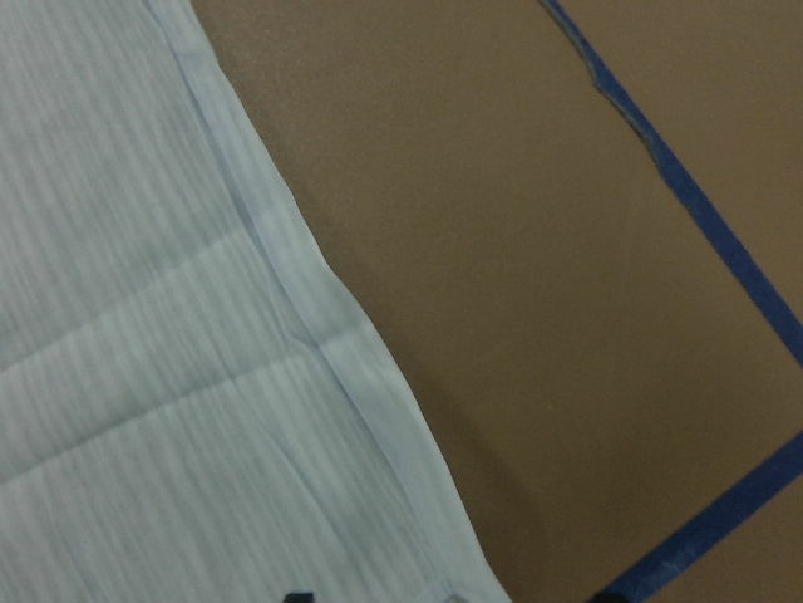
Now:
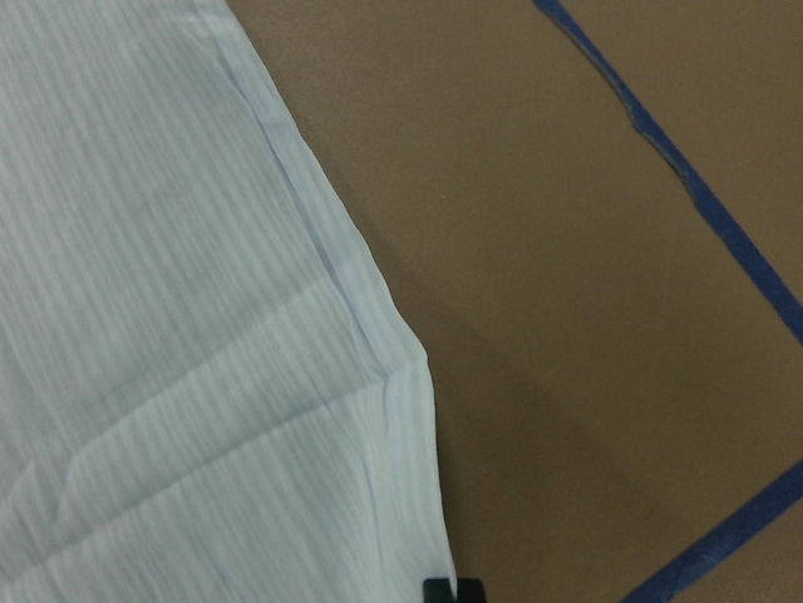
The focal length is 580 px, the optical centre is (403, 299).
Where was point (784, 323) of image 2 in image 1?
[754, 304]
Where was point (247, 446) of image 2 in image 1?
[132, 424]
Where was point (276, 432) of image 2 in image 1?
[169, 409]
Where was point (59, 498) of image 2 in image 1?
out of view
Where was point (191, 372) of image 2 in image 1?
[69, 333]
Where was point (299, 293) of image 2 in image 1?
[207, 246]
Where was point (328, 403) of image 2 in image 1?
[234, 377]
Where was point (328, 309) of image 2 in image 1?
[241, 266]
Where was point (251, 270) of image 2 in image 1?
[152, 218]
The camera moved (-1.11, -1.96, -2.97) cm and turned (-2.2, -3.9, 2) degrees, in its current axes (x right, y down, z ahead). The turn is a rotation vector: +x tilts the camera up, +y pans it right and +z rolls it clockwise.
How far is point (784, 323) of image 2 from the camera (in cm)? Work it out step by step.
In image 1: (754, 304)
Lens distortion: small
With the camera's turn undone = (754, 304) rotated by (2.2, 3.9, -2) degrees = (810, 268)
Parallax in y = 268 - 323 = -55 px
Pixels from centre = 268 - 299 = -31 px
Depth = (focal length · move down - pixels from centre · move ahead) / parallax = (580 · (-1.96) - (-31) · (-2.97)) / (-55) = (-1136.8 - 92.07) / (-55) = -1228.87 / (-55) = 22.3 cm
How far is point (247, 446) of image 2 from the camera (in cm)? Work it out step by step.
In image 1: (132, 424)
Lens distortion: small
With the camera's turn undone = (132, 424) rotated by (2.2, 3.9, -2) degrees = (184, 406)
Parallax in x = 184 - 247 = -63 px
Pixels from centre = 184 - 403 = -219 px
Depth = (focal length · move right - pixels from centre · move ahead) / parallax = (580 · (-1.11) - (-219) · (-2.97)) / (-63) = (-643.8 - 650.43) / (-63) = -1294.23 / (-63) = 20.5 cm
